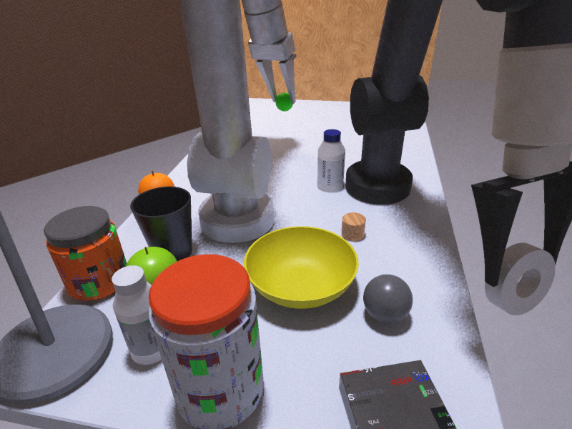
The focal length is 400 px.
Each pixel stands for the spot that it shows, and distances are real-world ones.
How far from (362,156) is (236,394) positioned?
0.470 metres

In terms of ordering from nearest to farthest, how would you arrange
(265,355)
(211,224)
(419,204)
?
(265,355)
(211,224)
(419,204)

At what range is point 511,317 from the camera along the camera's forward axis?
1598 mm

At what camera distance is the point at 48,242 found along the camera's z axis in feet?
1.582

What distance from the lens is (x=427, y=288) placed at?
1.707 feet

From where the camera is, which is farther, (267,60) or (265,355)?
(267,60)

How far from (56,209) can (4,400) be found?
7.455 ft

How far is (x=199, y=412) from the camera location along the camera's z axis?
352 millimetres

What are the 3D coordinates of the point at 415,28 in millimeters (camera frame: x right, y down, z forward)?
(171, -244, 522)

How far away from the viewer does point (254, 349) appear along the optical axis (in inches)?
13.70

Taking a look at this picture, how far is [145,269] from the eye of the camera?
0.484m

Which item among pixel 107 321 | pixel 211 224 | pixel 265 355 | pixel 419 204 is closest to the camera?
pixel 265 355

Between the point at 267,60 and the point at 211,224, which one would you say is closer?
the point at 211,224

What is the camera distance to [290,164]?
83.5cm

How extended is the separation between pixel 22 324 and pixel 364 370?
0.392 metres

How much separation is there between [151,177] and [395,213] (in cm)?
41.9

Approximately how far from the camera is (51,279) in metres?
1.862

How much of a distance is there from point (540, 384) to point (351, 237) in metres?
1.202

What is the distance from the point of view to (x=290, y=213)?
67.8 cm

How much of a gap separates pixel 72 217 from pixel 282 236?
27.1 centimetres

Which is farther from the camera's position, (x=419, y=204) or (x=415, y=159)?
(x=415, y=159)

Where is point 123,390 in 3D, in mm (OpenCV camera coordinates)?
(-168, 181, 410)

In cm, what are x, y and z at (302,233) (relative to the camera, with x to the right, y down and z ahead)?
(2.3, 2.7, 56.9)
